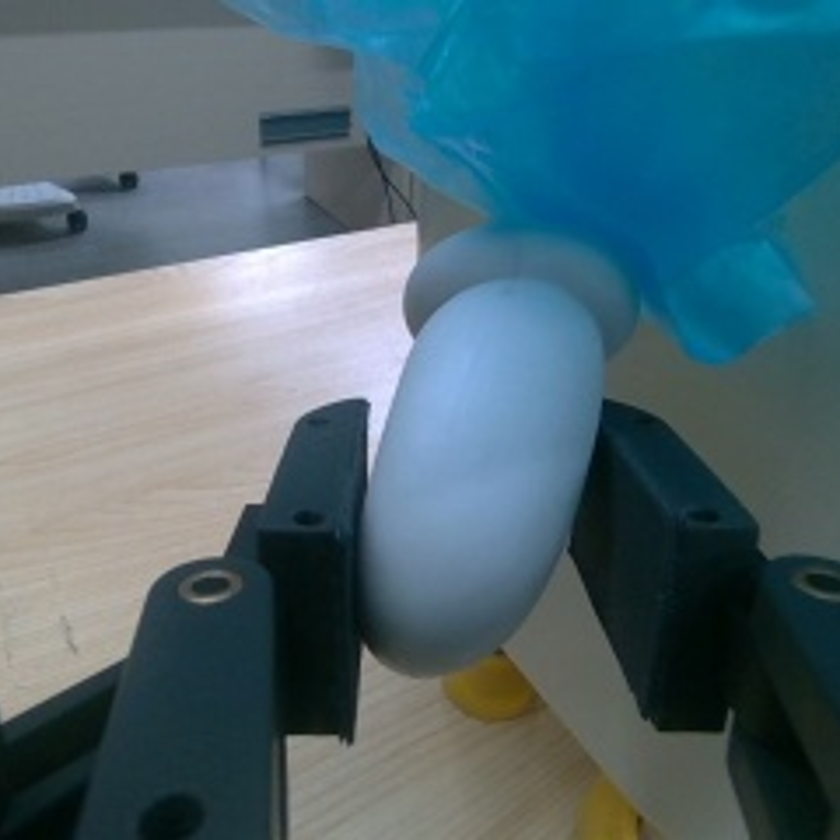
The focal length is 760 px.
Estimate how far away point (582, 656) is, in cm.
20.4
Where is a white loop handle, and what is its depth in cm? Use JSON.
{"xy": [477, 509], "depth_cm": 7.8}
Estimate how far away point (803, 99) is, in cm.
7.5
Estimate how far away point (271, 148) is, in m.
1.607
